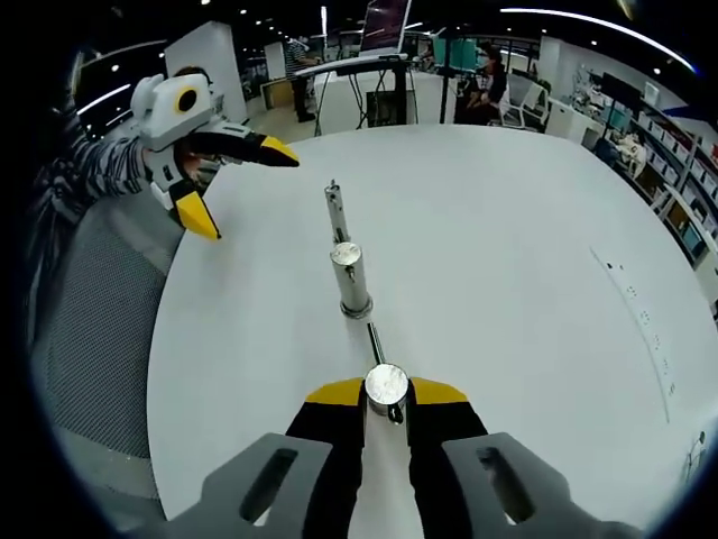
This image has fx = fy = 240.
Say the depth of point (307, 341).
17.9 cm.
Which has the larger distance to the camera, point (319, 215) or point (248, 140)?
Point (319, 215).
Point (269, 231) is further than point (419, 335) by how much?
8.4 cm.
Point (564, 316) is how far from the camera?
17.4 cm.
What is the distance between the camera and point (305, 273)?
22.2 cm.
